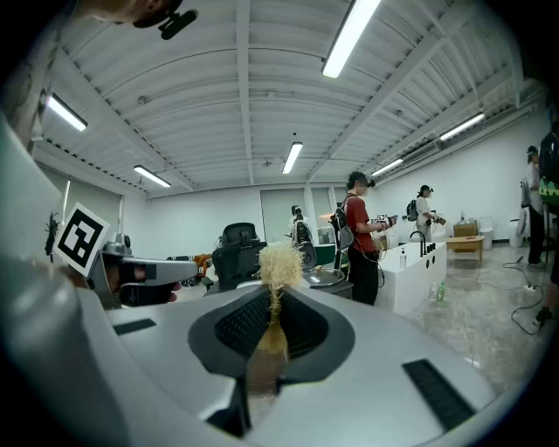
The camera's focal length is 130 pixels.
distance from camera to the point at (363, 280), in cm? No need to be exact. ~104 centimetres
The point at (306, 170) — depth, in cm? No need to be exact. ~394 centimetres
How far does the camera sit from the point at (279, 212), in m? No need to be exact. ~4.32 metres
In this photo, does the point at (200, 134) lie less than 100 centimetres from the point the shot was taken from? no
